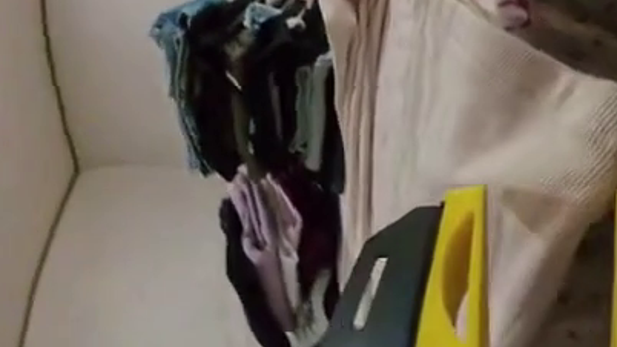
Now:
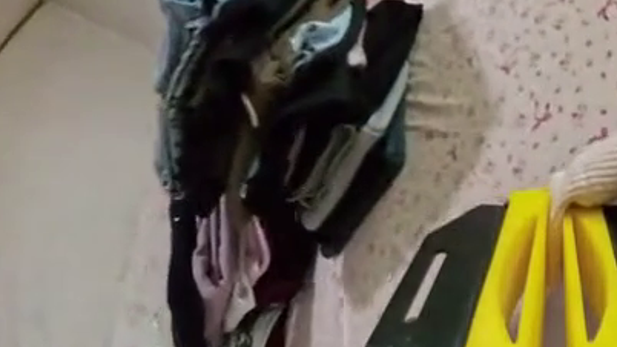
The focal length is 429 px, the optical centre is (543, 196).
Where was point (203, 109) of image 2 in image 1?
[203, 94]
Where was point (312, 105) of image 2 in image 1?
[271, 52]
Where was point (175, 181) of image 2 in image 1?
[203, 160]
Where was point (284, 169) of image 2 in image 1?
[274, 120]
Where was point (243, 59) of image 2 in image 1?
[216, 44]
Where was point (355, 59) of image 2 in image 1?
[293, 22]
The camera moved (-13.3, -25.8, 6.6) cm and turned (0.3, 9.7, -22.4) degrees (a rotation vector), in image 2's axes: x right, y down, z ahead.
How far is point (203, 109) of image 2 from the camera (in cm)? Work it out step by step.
In image 1: (203, 94)
Lens distortion: too large to triangulate
Estimated depth ≈ 36.6 cm
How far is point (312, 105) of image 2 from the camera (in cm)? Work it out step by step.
In image 1: (271, 52)
Lens distortion: too large to triangulate
Estimated depth ≈ 38.5 cm
